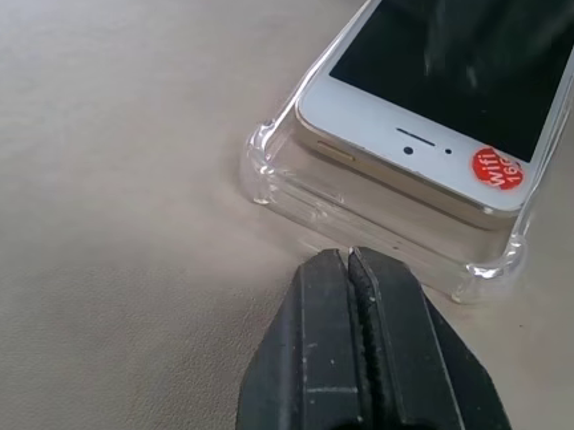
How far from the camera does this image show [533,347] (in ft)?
0.35

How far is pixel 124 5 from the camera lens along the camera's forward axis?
14.0cm

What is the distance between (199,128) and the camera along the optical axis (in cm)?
13.7

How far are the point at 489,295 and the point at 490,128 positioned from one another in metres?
0.04

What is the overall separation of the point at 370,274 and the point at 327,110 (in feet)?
0.13

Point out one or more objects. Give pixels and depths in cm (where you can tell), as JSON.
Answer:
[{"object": "white smartphone", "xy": [429, 140], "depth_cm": 11.3}, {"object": "clear plastic phone case", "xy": [269, 171]}]

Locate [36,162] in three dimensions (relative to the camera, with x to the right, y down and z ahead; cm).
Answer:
(-5.9, -1.2, 12.4)

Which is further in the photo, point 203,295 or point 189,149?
point 189,149

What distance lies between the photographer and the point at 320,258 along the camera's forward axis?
0.11 meters

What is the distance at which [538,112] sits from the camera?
0.386 ft

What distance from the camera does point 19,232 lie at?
0.11 m

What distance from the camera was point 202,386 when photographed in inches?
3.65

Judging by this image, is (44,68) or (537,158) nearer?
(537,158)

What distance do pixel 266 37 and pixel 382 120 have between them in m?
0.04

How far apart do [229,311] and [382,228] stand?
3.5 centimetres

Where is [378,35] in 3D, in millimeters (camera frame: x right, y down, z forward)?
(23, -44, 132)

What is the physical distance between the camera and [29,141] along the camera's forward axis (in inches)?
5.06
